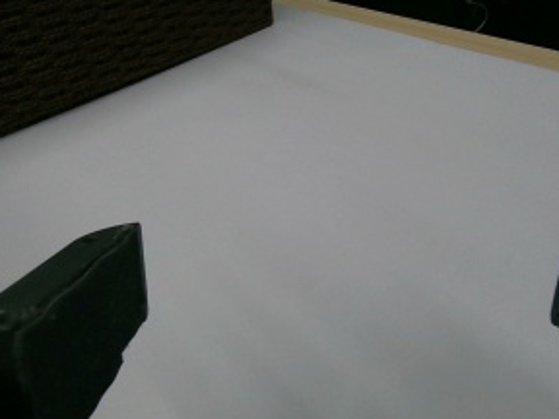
Query: How far does the camera sit from the surface at [49, 247]?
Result: ~0.273 m.
Query: What is the distance between the camera and the surface at [497, 99]?
Result: ~0.325 m.
Query: between the surface at [239, 363] and the surface at [340, 268] which is further from camera
Result: The surface at [340, 268].
Query: Distance of the surface at [525, 394] from the lens?
Result: ~0.168 m.
Query: Would you say the surface at [550, 86] or the surface at [303, 336] is farther from the camera?
Result: The surface at [550, 86].
